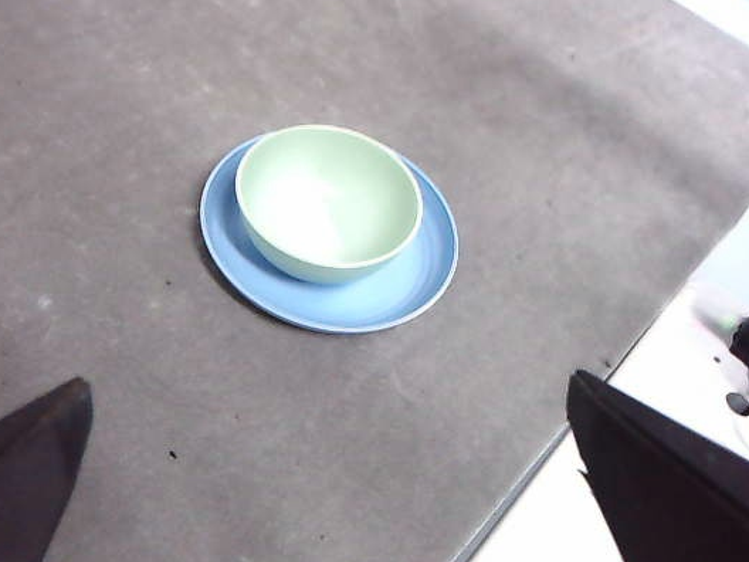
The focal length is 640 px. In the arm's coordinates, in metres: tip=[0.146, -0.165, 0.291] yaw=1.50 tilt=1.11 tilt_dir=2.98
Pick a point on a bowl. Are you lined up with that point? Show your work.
Bowl: pixel (329, 200)
Going straight down, the gripper lands: below the image
Error right in the image ≈ 0.040 m
Error up in the image ≈ 0.315 m
Image right, in the arm's axes = (cos(yaw), sin(yaw)) = (cos(1.50), sin(1.50)) = (0.071, 0.997)
Image up, in the arm's axes = (-sin(yaw), cos(yaw)) = (-0.997, 0.071)
Move = error right × image right + error up × image up = 0.040 × (0.071, 0.997) + 0.315 × (-0.997, 0.071) = (-0.311, 0.062) m
New position = tip + move = (0.146, -0.165) + (-0.311, 0.062) = (-0.165, -0.103) m
Length of the move = √((-0.311)² + 0.062²) = 0.317 m
Lined up (within 0.02 m)? 0.317 ≥ 0.02, so no
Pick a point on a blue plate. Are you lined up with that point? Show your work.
Blue plate: pixel (389, 297)
Going straight down, the gripper lands: below the image
Error right in the image ≈ 0.086 m
Error up in the image ≈ 0.230 m
Image right, in the arm's axes = (cos(yaw), sin(yaw)) = (cos(1.50), sin(1.50)) = (0.071, 0.997)
Image up, in the arm's axes = (-sin(yaw), cos(yaw)) = (-0.997, 0.071)
Move = error right × image right + error up × image up = 0.086 × (0.071, 0.997) + 0.230 × (-0.997, 0.071) = (-0.223, 0.102) m
New position = tip + move = (0.146, -0.165) + (-0.223, 0.102) = (-0.077, -0.063) m
Length of the move = √((-0.223)² + 0.102²) = 0.245 m
Lined up (within 0.02 m)? 0.245 ≥ 0.02, so no
